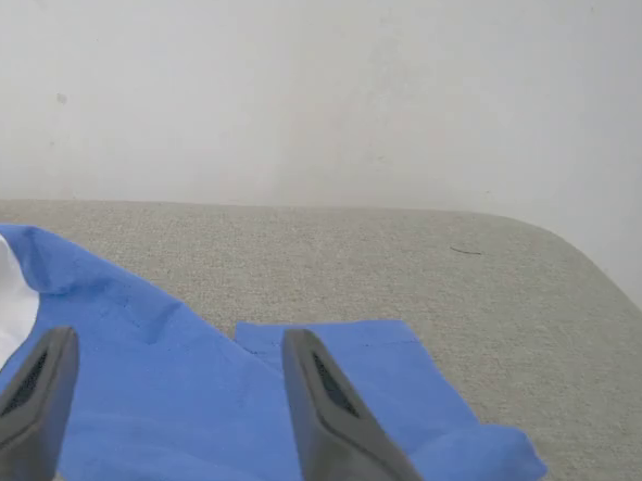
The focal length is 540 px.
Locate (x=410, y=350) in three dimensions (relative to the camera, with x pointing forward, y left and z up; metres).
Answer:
(0.306, -0.046, -0.060)

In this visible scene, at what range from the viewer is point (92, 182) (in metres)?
0.539

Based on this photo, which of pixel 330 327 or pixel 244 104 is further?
pixel 244 104

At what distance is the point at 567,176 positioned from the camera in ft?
2.047

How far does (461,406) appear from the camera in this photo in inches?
10.98

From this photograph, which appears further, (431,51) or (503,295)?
(431,51)

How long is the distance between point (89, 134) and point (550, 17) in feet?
1.404

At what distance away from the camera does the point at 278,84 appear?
515 millimetres

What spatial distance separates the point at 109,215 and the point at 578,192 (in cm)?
48.9

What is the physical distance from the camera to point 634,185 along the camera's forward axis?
645 mm

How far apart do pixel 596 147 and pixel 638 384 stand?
1.090 feet

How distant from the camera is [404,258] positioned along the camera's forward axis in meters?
0.404

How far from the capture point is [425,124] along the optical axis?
565 mm

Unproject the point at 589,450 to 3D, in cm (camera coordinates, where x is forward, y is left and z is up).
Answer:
(28.4, -12.5, -10.0)

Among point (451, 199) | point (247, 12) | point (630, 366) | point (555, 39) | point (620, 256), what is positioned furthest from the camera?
point (620, 256)

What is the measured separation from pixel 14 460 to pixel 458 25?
20.52 inches

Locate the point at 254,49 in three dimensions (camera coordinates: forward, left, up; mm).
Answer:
(494, 61, 173)

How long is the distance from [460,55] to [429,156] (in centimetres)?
9.9

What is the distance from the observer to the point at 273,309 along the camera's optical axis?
12.52 inches

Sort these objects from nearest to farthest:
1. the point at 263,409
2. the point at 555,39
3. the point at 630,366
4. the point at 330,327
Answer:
1. the point at 263,409
2. the point at 330,327
3. the point at 630,366
4. the point at 555,39

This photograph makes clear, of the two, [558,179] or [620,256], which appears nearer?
[558,179]

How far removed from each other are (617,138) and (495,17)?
0.188 meters

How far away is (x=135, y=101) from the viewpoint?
50.0 cm
